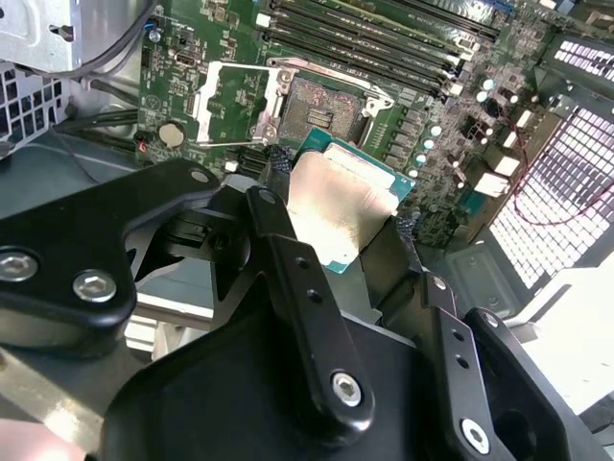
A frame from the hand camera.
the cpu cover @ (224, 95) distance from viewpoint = 30.0 cm
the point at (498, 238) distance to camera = 30.7 cm
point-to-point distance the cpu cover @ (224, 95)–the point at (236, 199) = 21.6 cm
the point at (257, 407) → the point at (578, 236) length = 25.0 cm
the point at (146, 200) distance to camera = 8.6 cm
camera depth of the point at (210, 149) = 32.6 cm
